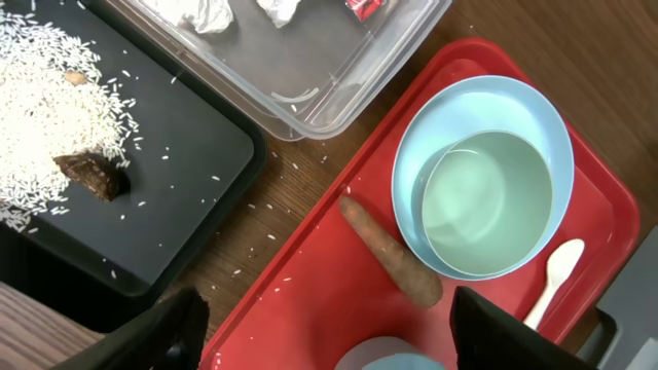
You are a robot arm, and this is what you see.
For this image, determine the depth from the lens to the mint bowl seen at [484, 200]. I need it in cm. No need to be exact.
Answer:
32 centimetres
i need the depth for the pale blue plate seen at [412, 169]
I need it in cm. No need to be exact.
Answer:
30 centimetres
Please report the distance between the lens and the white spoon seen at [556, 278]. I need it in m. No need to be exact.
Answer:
0.34 metres
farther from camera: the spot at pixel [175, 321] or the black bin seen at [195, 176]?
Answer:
the black bin seen at [195, 176]
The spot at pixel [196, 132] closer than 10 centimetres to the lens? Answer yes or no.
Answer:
no
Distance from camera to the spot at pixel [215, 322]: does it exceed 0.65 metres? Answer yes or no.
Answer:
no
